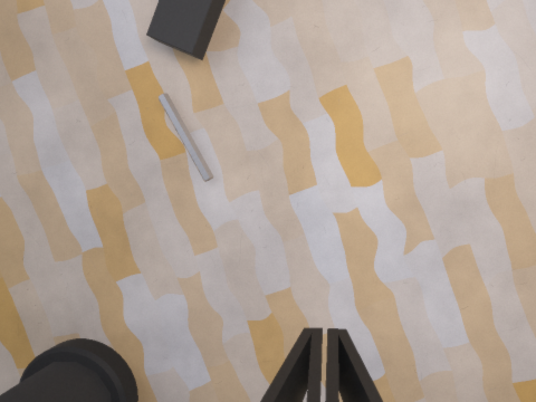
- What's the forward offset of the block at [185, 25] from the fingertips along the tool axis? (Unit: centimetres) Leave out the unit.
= 26.8
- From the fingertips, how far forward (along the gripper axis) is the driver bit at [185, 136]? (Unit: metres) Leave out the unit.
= 0.257
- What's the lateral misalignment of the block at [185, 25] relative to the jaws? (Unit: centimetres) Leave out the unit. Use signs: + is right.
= -10.2
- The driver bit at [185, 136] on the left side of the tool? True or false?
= true
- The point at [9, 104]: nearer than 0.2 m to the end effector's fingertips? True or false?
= false
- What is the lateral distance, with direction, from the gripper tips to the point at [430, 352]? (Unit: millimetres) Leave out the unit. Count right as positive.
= 73
